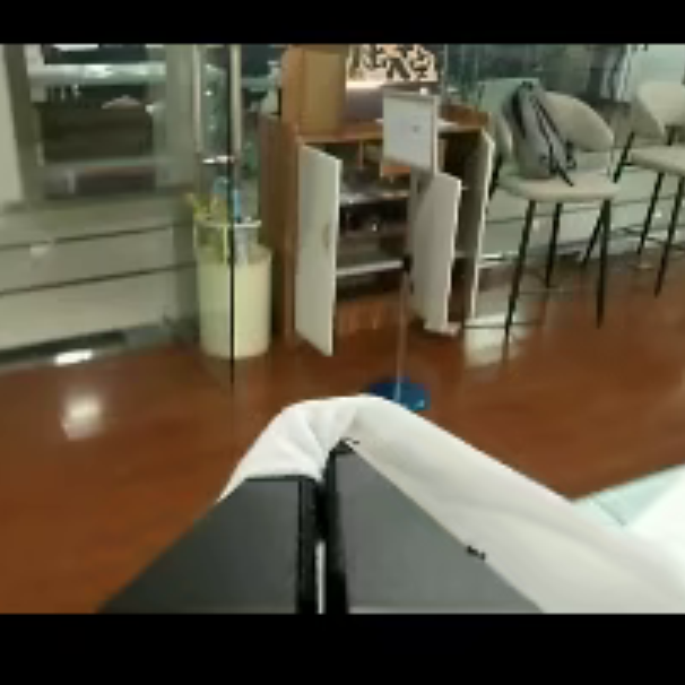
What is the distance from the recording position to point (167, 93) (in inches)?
118.52

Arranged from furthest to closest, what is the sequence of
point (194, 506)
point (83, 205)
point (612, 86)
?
point (612, 86), point (83, 205), point (194, 506)

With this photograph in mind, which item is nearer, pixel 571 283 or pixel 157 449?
pixel 157 449

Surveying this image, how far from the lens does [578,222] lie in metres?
4.25

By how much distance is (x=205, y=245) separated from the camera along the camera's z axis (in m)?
3.09

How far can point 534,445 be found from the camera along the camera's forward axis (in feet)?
9.09

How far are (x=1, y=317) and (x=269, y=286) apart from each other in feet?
3.39

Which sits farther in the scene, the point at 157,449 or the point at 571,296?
the point at 571,296

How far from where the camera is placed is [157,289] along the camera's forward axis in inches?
131.71

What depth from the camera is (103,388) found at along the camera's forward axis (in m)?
2.98

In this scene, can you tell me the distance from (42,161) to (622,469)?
7.489ft

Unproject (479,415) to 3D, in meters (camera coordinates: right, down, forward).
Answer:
(0.492, 0.262, 2.930)

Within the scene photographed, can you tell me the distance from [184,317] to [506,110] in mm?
1601

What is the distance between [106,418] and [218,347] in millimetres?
586

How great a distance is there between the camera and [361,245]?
337.8 centimetres

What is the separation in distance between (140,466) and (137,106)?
1337 millimetres

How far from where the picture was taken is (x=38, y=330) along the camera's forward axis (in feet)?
10.46

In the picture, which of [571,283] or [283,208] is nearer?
[283,208]

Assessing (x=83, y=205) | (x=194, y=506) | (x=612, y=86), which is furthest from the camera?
(x=612, y=86)

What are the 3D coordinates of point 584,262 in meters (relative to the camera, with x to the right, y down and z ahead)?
(1.276, -0.420, 4.308)

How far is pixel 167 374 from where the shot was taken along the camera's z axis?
3098mm

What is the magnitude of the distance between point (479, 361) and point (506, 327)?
348 mm

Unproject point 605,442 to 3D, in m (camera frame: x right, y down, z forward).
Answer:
(0.906, 0.345, 2.823)
